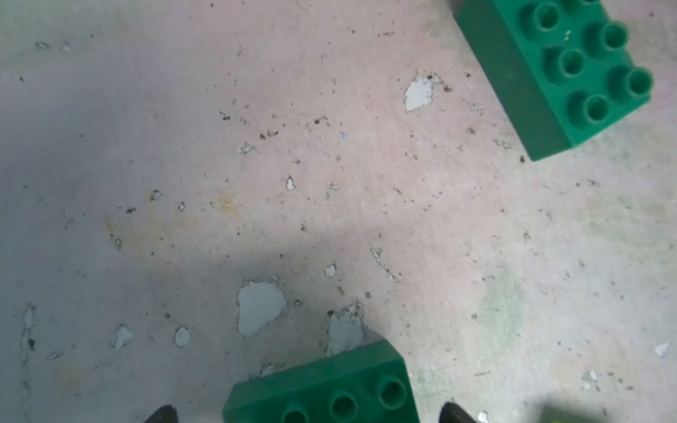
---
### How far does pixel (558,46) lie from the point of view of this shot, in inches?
4.7

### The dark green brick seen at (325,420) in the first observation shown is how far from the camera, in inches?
3.7

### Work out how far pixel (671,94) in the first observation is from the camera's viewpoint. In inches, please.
5.7

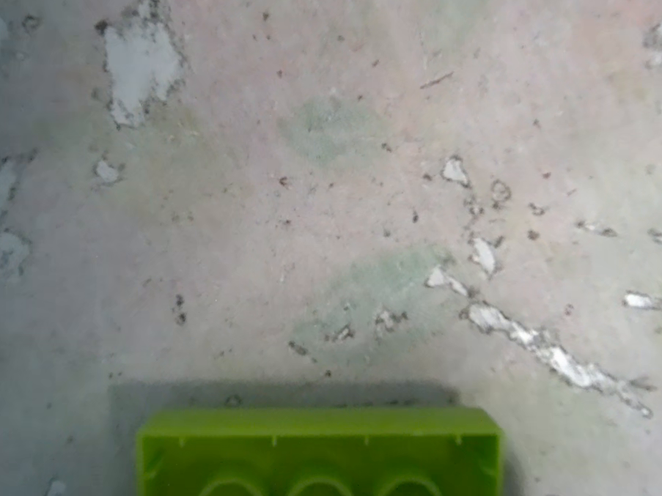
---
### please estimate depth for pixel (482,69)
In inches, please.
3.8

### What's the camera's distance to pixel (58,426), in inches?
3.9

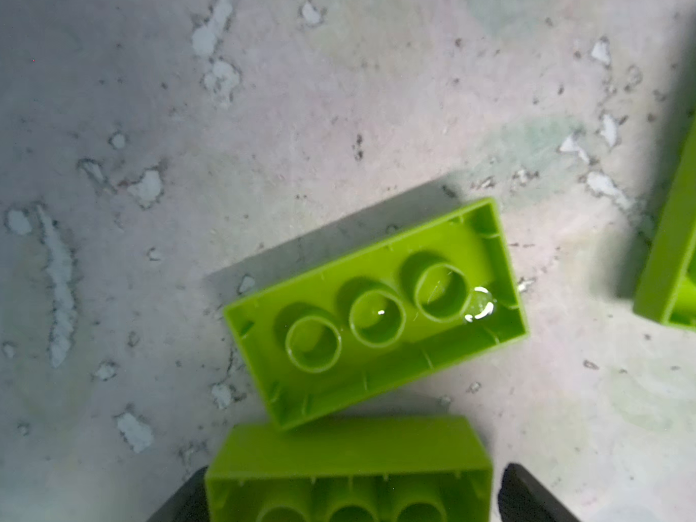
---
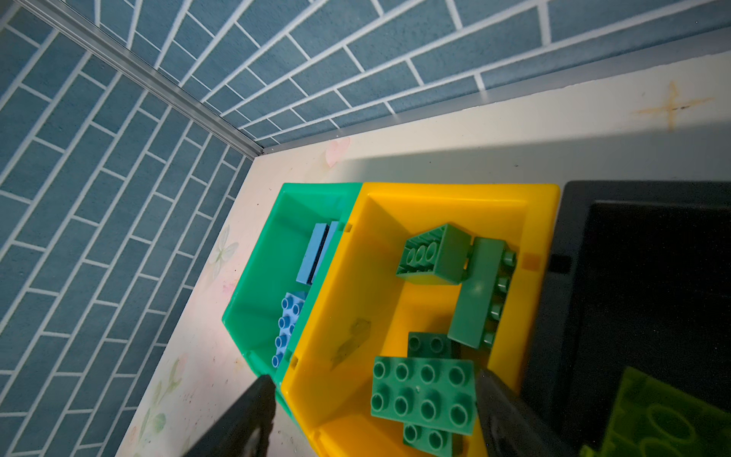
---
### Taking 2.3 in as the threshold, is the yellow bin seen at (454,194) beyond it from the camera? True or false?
true

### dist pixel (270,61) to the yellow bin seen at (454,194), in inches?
14.1

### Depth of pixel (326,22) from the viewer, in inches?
10.8

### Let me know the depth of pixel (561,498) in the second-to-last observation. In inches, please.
3.9

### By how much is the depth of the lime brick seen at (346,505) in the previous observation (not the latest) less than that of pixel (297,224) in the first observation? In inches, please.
1.8

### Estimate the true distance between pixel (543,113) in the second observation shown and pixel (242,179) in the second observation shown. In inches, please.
2.4

